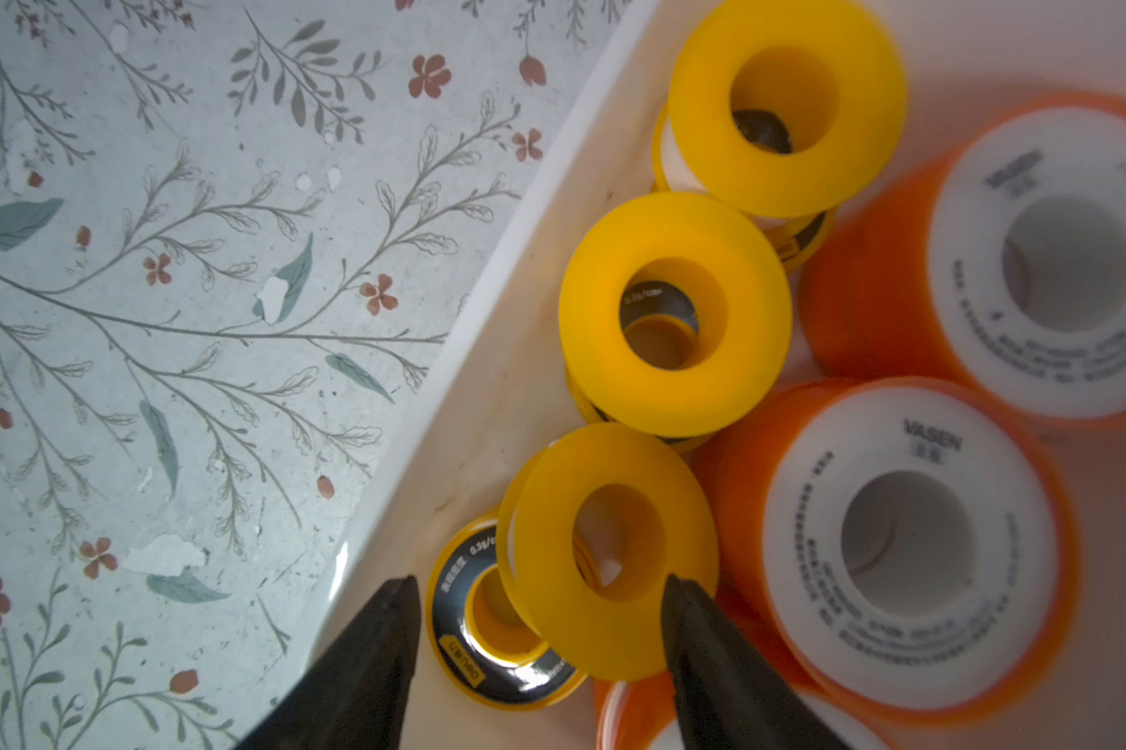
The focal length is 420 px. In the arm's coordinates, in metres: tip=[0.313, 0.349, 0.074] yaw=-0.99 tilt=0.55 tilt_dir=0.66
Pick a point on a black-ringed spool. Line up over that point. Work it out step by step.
Black-ringed spool: pixel (490, 624)
Going straight down, the gripper lands at: (541, 598)
Gap right in the image ~ -0.017 m
Gap up in the image ~ -0.021 m
Image right, in the arm's axes = (cos(yaw), sin(yaw)) = (cos(-0.99), sin(-0.99)) = (0.549, -0.836)
Image up, in the arm's axes = (-sin(yaw), cos(yaw)) = (0.836, 0.549)
Move = gap right * image right + gap up * image up = -0.017 * (0.549, -0.836) + (-0.021) * (0.836, 0.549) = (-0.027, 0.003) m
Goal = tip + move = (0.313, 0.349) + (-0.027, 0.003) = (0.286, 0.352) m
Distance to move = sqrt((-0.027)**2 + 0.003**2) = 0.027 m
Lined up already (within 0.02 m)? 0.027 >= 0.02, so no
